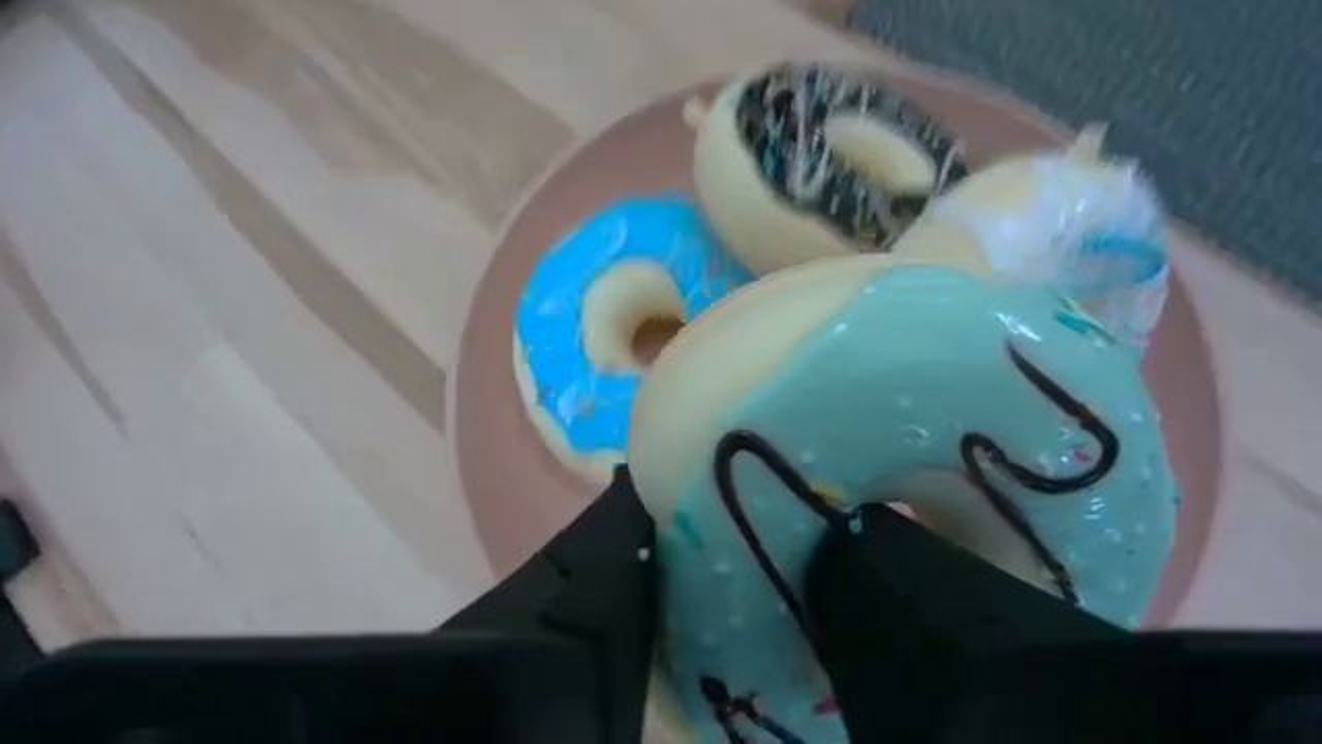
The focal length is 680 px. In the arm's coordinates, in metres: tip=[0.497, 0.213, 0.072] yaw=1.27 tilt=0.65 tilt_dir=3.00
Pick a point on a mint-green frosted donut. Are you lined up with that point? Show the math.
Mint-green frosted donut: at (907, 414)
Spot straight below the gripper: (728, 493)
Gap right in the picture ~ 0.021 m
Gap up in the picture ~ 0.006 m
Picture right, in the arm's axes = (cos(yaw), sin(yaw)) = (cos(1.27), sin(1.27)) = (0.296, 0.955)
Picture up, in the arm's axes = (-sin(yaw), cos(yaw)) = (-0.955, 0.296)
Move = gap right * picture right + gap up * picture up = 0.021 * (0.296, 0.955) + 0.006 * (-0.955, 0.296) = (0.000, 0.022) m
New position = tip + move = (0.497, 0.213) + (0.000, 0.022) = (0.497, 0.235) m
Length of the move = sqrt(0.000**2 + 0.022**2) = 0.022 m
Lined up (within 0.02 m)? 0.022 >= 0.02, so no
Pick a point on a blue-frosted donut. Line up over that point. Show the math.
Blue-frosted donut: at (600, 329)
Spot straight below the gripper: (728, 493)
Gap right in the picture ~ -0.032 m
Gap up in the picture ~ 0.046 m
Picture right, in the arm's axes = (cos(yaw), sin(yaw)) = (cos(1.27), sin(1.27)) = (0.296, 0.955)
Picture up, in the arm's axes = (-sin(yaw), cos(yaw)) = (-0.955, 0.296)
Move = gap right * picture right + gap up * picture up = -0.032 * (0.296, 0.955) + 0.046 * (-0.955, 0.296) = (-0.053, -0.017) m
New position = tip + move = (0.497, 0.213) + (-0.053, -0.017) = (0.444, 0.196) m
Length of the move = sqrt((-0.053)**2 + (-0.017)**2) = 0.056 m
Lined up before the move (within 0.02 m)? 0.056 >= 0.02, so no
